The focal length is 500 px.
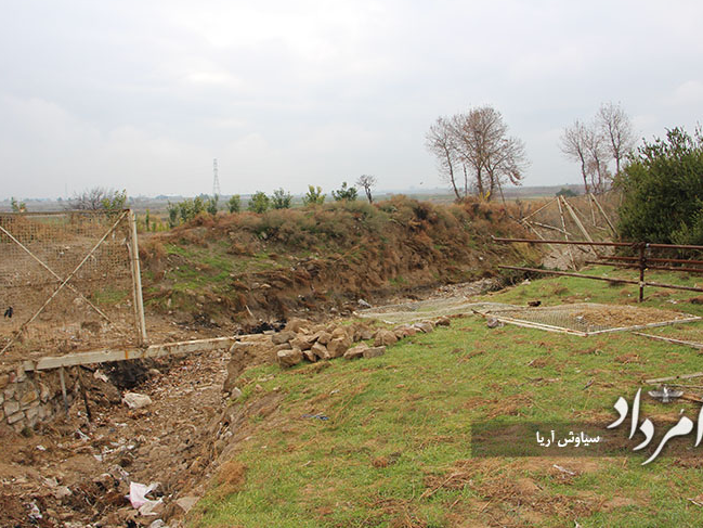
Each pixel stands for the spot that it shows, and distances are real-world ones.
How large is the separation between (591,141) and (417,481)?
131ft

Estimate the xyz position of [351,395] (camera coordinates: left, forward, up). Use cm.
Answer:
(0, 569, -148)

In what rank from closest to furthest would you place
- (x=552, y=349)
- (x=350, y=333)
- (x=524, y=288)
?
(x=552, y=349), (x=350, y=333), (x=524, y=288)

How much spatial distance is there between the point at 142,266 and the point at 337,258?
24.9 feet

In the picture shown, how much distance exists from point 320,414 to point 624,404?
9.67 feet

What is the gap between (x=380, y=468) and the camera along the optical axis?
4.14 metres

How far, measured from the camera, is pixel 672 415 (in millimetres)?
4285

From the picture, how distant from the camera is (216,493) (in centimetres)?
426

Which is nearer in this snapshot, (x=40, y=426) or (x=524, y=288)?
(x=40, y=426)

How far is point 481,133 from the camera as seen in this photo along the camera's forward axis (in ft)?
117

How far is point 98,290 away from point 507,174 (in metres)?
33.7

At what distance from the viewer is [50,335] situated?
767 centimetres

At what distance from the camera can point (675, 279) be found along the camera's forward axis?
11460 mm

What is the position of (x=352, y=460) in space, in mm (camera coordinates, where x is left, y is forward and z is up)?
(-8, 4388, -1703)

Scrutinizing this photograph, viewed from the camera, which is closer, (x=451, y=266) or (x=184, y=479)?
(x=184, y=479)

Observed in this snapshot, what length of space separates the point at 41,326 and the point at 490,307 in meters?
7.68

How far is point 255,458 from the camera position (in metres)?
4.78

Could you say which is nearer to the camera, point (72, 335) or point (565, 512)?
point (565, 512)

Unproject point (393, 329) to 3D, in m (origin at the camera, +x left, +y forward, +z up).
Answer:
(-0.67, 8.11, -1.04)

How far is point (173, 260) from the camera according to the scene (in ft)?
50.4

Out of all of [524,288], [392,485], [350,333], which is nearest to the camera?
[392,485]

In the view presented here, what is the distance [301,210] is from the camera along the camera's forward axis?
2235 cm

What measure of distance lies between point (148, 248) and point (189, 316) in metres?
2.83
